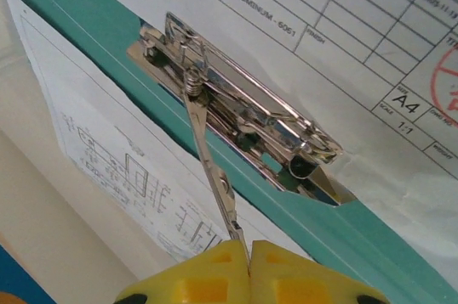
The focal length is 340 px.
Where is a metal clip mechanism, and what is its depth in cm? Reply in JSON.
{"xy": [279, 142], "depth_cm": 11.0}
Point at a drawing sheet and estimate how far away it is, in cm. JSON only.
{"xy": [386, 33], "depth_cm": 6.8}
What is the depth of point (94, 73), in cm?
17.6
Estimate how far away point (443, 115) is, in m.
0.07
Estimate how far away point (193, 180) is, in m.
0.18
